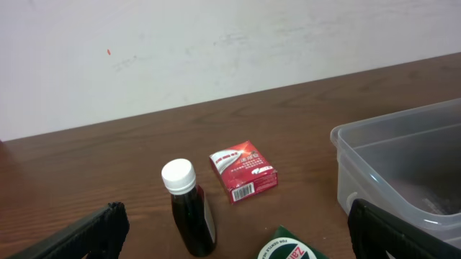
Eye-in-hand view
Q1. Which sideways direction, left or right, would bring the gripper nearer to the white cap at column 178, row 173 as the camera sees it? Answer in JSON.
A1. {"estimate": "left"}

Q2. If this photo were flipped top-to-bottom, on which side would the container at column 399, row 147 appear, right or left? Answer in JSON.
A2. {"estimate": "right"}

